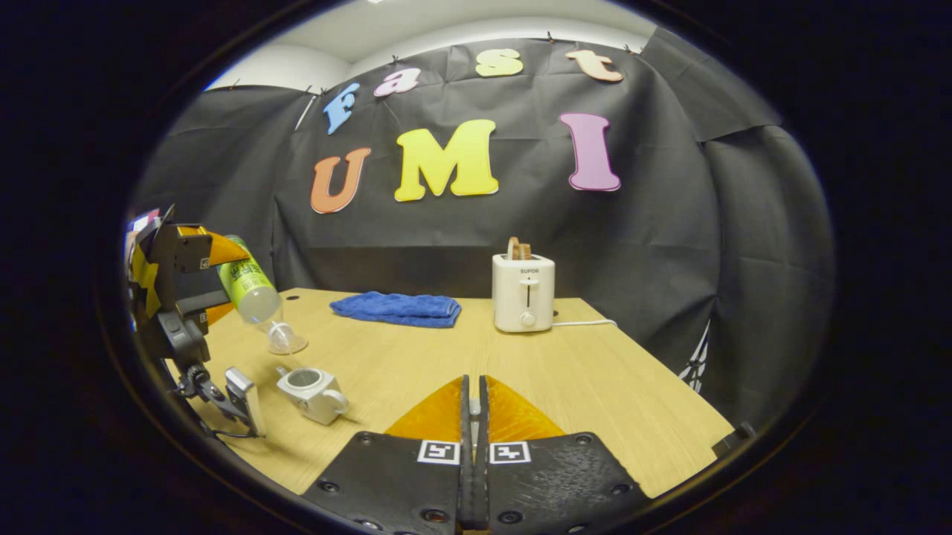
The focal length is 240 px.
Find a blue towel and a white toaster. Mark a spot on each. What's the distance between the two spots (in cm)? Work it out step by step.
Blue towel: at (421, 310), depth ≈ 56.5 cm
White toaster: at (523, 277), depth ≈ 46.2 cm
Difference across the image ≈ 25.0 cm
Depth difference = 56.5 − 46.2 = 10.3 cm
Distance = √(difference across the image² + depth difference²) = √(25.0² + 10.3²) = 27.0 cm
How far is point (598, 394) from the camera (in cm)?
24.2
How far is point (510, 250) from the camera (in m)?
0.58
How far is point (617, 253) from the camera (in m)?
0.62
